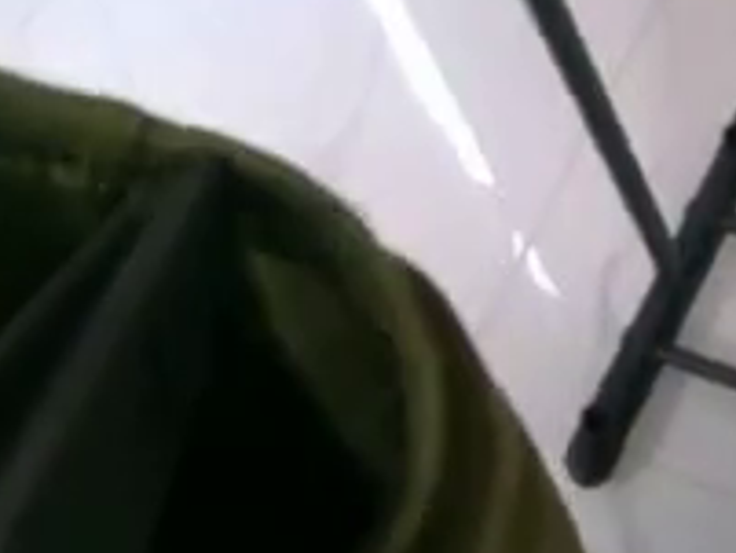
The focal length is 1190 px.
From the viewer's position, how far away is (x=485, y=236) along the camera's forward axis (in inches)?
47.12

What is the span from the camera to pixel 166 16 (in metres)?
1.509

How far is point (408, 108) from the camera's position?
1.304 m

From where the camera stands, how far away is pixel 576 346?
110.5 cm

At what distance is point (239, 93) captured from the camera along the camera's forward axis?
4.615 ft

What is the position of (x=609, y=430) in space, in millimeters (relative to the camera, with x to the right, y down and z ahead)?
(215, 135, 1031)

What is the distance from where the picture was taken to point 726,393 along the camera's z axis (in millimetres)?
1025

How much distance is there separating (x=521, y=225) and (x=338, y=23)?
0.373 metres

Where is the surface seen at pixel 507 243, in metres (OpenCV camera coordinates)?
(0.143, -0.034, 1.182)

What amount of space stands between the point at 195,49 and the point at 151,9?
4.06 inches

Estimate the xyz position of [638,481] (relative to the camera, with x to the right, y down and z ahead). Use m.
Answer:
(0.241, 0.181, 1.028)

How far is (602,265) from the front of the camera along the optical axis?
1128 mm

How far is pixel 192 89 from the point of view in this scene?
4.713ft

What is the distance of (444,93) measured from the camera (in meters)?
1.291
